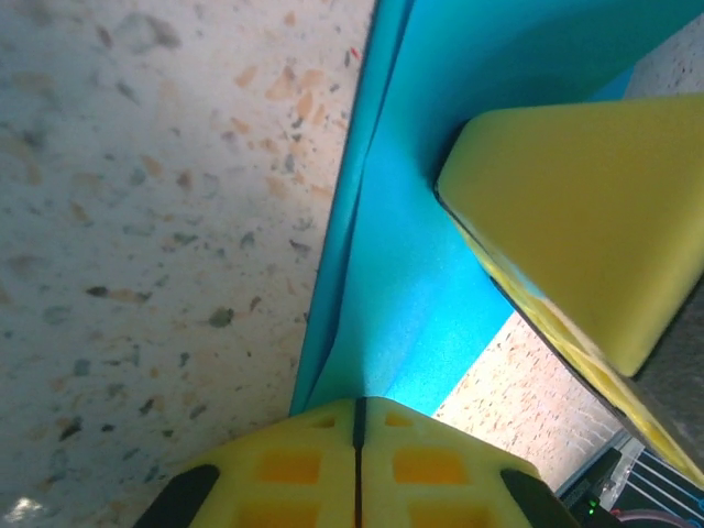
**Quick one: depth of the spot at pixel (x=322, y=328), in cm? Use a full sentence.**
From where the picture was taken, the spot at pixel (x=322, y=328) is about 7.7 centimeters away.

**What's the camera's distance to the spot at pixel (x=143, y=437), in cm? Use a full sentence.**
The spot at pixel (x=143, y=437) lies at roughly 6.2 centimeters from the camera.

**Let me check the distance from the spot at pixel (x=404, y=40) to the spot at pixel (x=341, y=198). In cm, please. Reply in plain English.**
Straight-line distance, the spot at pixel (x=404, y=40) to the spot at pixel (x=341, y=198): 2.5 centimeters.

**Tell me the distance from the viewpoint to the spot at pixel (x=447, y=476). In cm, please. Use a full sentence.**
From the lens, the spot at pixel (x=447, y=476) is about 6.4 centimeters away.

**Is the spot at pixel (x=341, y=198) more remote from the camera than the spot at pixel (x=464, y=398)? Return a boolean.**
False

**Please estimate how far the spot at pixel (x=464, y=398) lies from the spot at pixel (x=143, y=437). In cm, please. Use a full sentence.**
The direct distance between the spot at pixel (x=464, y=398) and the spot at pixel (x=143, y=437) works out to 9.7 centimeters.

